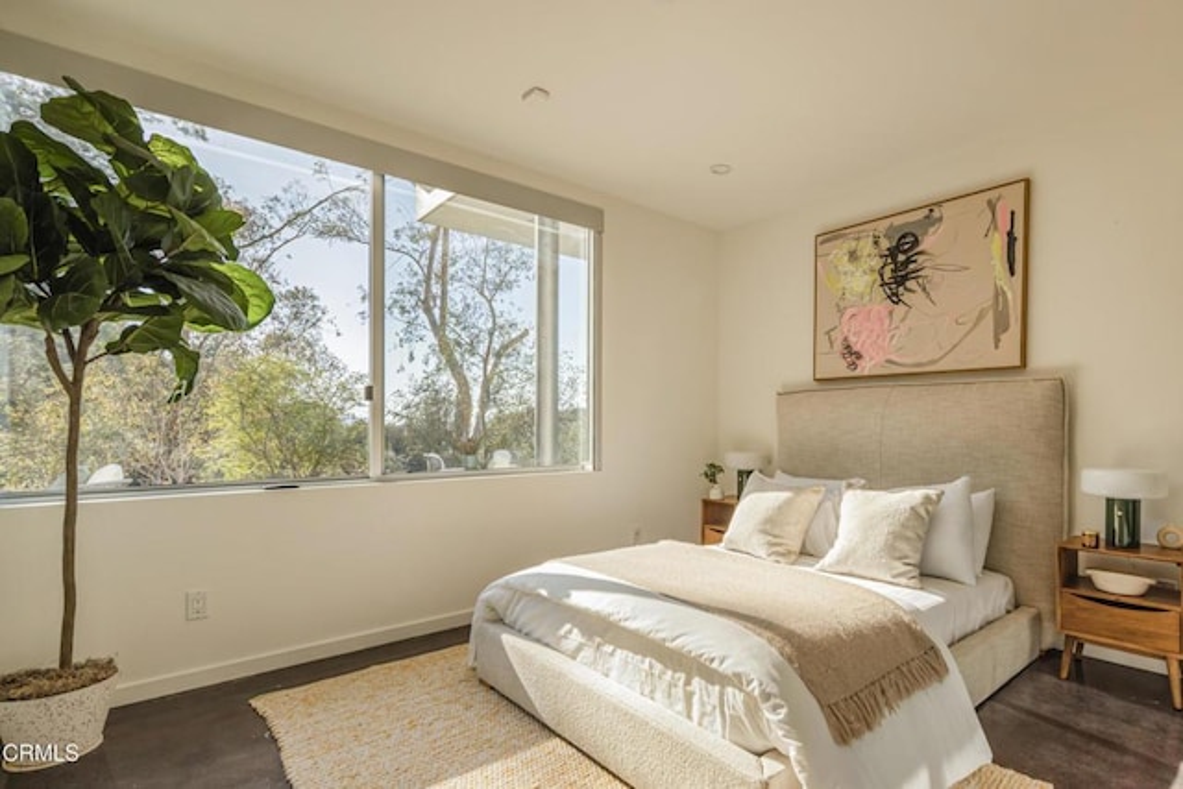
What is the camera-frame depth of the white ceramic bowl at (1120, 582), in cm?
250.6
